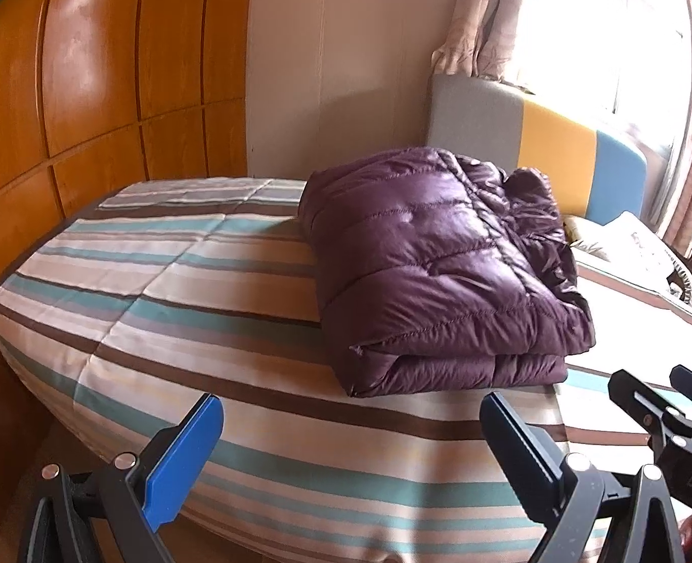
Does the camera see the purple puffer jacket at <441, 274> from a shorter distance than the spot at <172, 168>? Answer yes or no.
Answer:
Yes.
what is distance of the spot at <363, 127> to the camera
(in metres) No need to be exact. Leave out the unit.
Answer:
1.36
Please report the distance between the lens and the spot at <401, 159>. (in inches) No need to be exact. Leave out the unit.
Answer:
13
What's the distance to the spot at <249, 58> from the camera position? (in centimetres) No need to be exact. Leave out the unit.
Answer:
123
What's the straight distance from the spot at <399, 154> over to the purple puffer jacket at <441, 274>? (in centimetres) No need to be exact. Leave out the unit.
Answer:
21
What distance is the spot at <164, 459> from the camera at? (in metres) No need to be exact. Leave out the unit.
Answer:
0.06
